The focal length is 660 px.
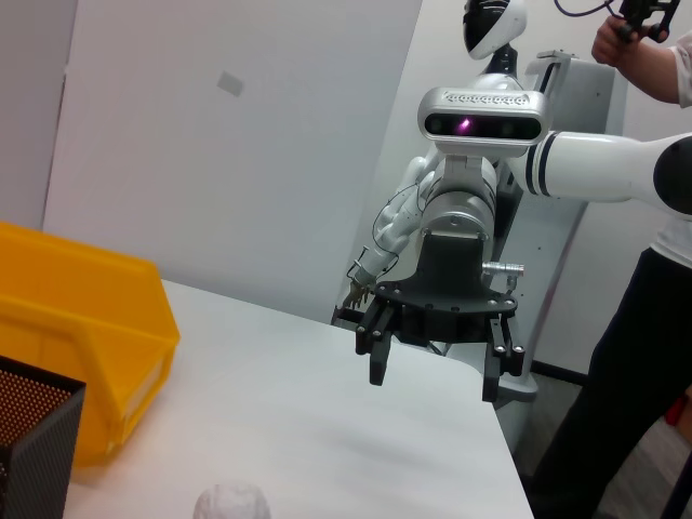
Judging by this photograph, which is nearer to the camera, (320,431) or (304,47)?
(320,431)

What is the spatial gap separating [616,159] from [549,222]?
1367 millimetres

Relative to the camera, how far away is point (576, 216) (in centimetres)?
198.9

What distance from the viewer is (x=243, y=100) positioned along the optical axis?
2.678ft

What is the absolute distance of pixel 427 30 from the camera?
2454 mm

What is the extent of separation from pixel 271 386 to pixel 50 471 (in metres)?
0.314

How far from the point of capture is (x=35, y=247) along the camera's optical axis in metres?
0.543

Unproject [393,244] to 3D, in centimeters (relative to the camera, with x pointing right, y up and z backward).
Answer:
(16.7, 5.4, -202.7)

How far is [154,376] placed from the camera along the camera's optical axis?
0.525m

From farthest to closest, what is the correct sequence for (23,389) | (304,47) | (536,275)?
1. (536,275)
2. (304,47)
3. (23,389)

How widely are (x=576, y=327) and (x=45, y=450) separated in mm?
2943

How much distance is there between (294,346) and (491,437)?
238mm

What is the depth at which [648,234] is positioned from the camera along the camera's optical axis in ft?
9.437

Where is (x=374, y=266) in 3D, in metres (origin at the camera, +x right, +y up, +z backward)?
(0.113, -0.013, -2.076)

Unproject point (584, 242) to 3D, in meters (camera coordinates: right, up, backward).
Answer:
(1.076, 0.086, -2.906)

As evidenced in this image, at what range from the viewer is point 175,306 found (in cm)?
77.9

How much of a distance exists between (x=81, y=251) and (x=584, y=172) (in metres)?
0.508

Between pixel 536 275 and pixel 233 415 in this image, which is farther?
pixel 536 275

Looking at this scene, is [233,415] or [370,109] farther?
[370,109]

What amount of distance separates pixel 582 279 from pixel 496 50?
1.350 meters

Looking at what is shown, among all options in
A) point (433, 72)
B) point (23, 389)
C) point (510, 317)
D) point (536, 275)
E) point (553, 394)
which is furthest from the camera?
point (553, 394)

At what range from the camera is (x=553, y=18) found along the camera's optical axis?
2472mm

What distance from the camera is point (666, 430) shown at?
2.601 metres
